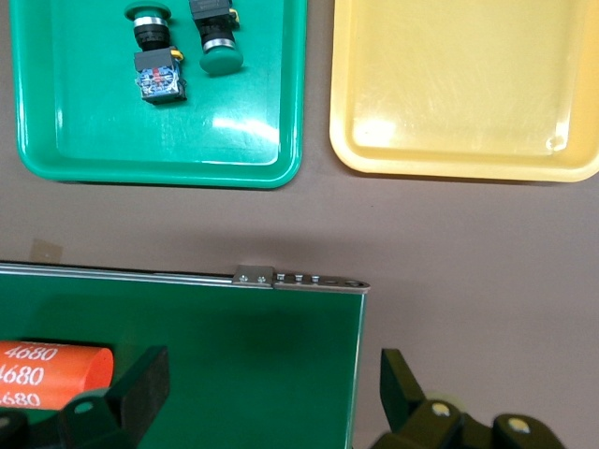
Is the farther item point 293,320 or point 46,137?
point 46,137

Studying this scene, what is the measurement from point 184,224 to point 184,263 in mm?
38

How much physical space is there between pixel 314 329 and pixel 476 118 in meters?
0.255

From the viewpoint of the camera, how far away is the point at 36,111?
0.324 metres

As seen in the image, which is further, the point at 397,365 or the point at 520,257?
the point at 520,257

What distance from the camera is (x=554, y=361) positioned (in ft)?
1.260

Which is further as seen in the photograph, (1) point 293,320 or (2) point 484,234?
(2) point 484,234

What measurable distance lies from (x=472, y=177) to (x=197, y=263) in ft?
0.904

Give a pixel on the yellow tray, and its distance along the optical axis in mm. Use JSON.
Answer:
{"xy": [459, 158], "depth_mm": 345}

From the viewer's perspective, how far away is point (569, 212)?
1.199 ft

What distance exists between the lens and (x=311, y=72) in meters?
0.342

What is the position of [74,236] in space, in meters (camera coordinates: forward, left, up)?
(0.354, 0.224, -0.010)

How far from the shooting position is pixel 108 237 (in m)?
0.355

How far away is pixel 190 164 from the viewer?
1.136ft

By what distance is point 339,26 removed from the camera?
0.312 m

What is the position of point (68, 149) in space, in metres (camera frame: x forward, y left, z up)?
(0.344, 0.223, 0.074)

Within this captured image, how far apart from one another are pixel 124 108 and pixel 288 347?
0.268 m

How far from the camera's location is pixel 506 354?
38.2 cm
